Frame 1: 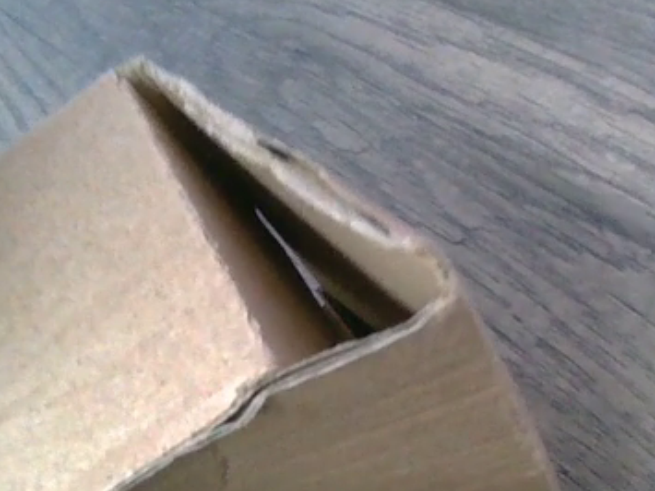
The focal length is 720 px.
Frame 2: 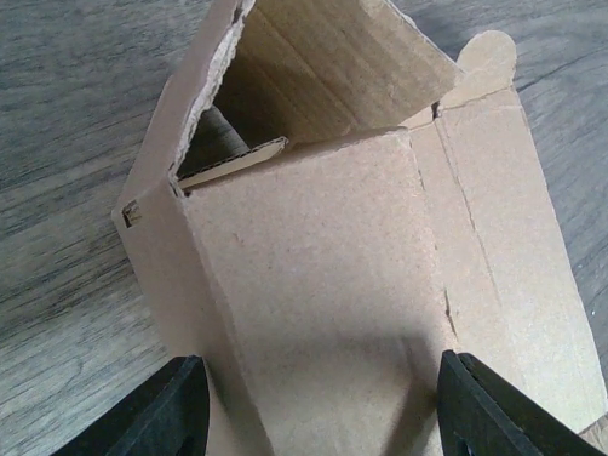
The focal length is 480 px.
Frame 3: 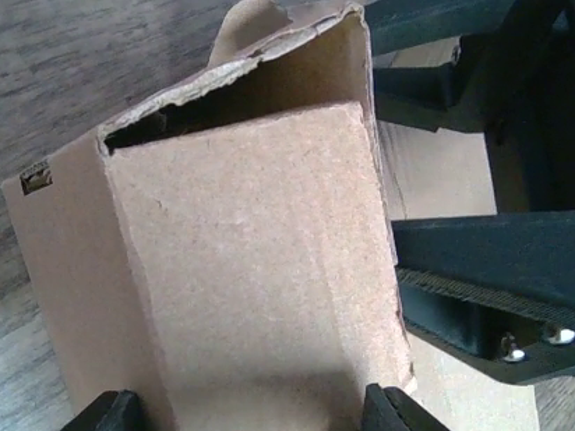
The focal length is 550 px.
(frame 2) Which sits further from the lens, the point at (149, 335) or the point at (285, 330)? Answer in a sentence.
Seen from the camera, of the point at (285, 330) and the point at (149, 335) the further one is the point at (149, 335).
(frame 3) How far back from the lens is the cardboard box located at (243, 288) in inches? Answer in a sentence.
In camera coordinates, the cardboard box located at (243, 288) has a depth of 3.3 in.
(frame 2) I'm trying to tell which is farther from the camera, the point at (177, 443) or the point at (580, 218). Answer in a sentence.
Ranking the point at (177, 443) and the point at (580, 218) by depth, the farther comes out as the point at (580, 218).
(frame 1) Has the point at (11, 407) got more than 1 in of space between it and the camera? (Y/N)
Y
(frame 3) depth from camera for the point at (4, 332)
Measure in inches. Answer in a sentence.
The range from the camera to the point at (4, 332) is 5.6 in.
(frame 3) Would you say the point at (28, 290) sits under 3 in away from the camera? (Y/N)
N
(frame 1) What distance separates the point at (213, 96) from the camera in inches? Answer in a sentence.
Relative to the camera, the point at (213, 96) sits at a depth of 9.6 in.
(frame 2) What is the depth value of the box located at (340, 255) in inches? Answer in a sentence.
The camera is separated from the box located at (340, 255) by 3.3 in.
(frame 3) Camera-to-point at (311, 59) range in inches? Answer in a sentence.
Measured from the camera, the point at (311, 59) is 4.4 in away.
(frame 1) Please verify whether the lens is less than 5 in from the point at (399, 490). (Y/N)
Y
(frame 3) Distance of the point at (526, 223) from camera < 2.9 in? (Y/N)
N
